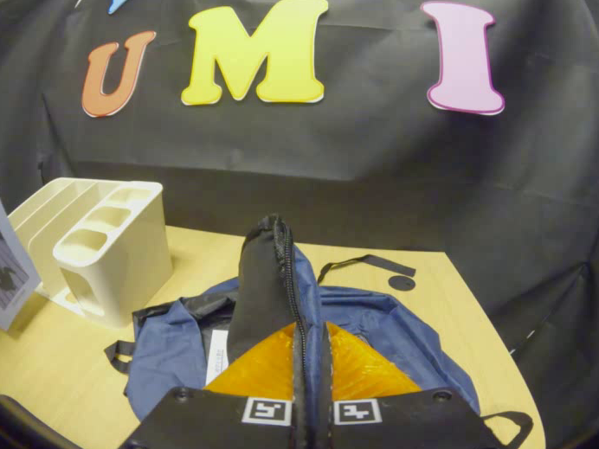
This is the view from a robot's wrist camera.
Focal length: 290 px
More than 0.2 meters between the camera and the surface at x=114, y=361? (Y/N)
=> Y
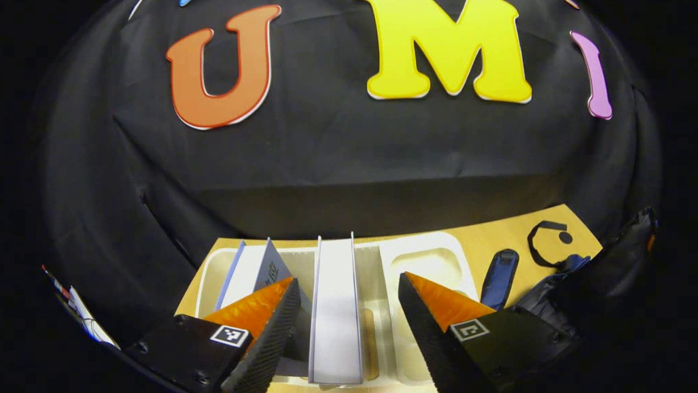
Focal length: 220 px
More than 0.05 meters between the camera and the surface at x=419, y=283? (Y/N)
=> Y
